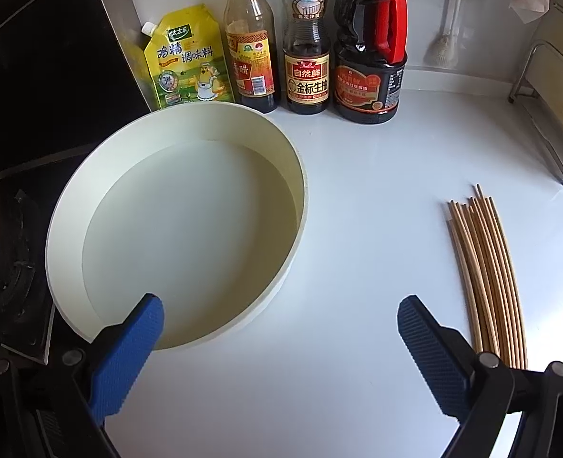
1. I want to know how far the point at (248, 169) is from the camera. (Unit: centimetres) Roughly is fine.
33 cm
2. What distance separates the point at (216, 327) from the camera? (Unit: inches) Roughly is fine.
10 in
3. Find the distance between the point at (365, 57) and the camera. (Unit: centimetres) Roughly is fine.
31 cm
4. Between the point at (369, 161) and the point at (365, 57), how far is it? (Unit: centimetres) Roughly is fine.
13 cm
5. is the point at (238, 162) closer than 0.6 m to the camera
yes
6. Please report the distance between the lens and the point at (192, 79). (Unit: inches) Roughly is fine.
15 in
